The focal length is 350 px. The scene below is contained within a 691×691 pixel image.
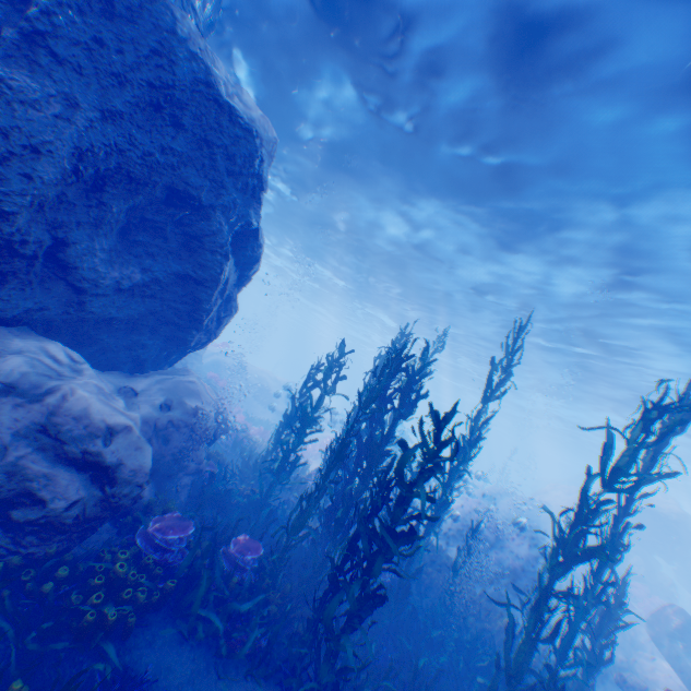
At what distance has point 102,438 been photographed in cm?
563

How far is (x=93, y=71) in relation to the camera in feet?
19.0

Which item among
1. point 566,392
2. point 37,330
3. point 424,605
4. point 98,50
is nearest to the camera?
point 98,50

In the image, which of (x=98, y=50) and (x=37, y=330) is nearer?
(x=98, y=50)

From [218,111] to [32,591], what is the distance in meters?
8.83

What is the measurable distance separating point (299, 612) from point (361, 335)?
147ft

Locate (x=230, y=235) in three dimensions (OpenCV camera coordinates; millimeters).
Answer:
(-2824, -2721, 8635)

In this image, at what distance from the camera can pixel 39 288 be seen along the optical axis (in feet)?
21.1

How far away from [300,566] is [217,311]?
6.92m

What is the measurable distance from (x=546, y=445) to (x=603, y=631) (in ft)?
214

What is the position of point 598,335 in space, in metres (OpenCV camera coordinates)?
(11.87, -0.46, 16.30)

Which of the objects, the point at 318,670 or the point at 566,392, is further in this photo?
the point at 566,392

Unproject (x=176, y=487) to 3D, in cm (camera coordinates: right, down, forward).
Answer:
(-395, 332, 818)

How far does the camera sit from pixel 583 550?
19.7 feet

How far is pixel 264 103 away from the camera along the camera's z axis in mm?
12676

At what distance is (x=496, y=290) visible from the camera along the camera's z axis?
17248 mm

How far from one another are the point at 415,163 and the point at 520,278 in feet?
23.1

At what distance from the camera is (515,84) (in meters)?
7.72

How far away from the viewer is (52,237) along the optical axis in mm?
6224

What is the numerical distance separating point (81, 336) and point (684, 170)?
45.1 ft

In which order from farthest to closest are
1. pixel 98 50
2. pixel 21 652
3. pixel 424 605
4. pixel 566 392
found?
pixel 566 392, pixel 424 605, pixel 98 50, pixel 21 652

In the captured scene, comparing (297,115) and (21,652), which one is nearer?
(21,652)

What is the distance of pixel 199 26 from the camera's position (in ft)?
24.3
